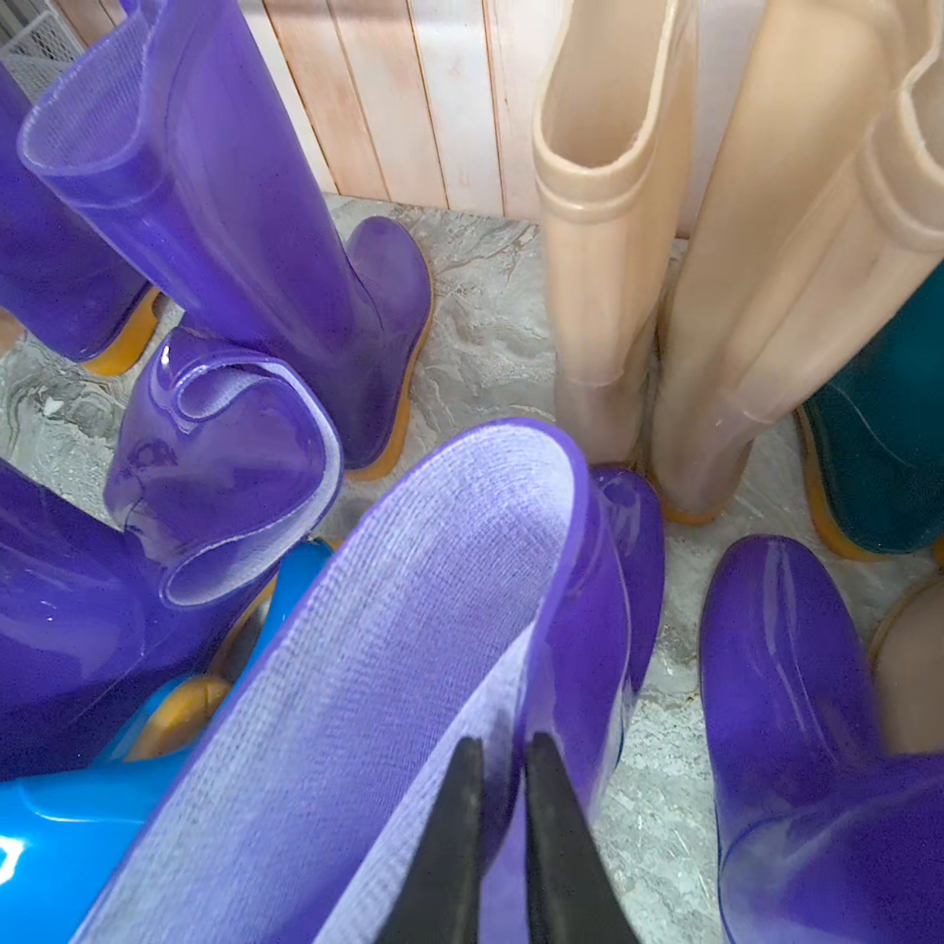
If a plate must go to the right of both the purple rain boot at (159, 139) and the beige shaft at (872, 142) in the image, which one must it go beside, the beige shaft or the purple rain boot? The beige shaft
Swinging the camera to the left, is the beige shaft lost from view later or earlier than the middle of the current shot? Earlier
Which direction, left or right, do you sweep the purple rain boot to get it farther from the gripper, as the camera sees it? Left
